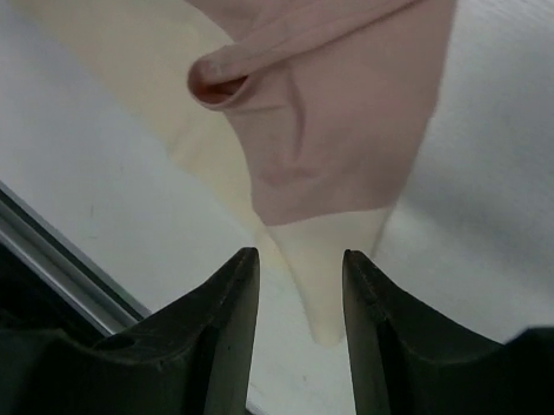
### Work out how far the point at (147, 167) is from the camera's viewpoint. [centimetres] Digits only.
26.6

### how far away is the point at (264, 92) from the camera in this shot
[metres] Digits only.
0.216

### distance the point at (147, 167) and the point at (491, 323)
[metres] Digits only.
0.195

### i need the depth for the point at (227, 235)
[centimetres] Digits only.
25.5

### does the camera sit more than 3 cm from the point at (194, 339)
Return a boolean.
true

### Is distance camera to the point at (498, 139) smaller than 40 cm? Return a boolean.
true

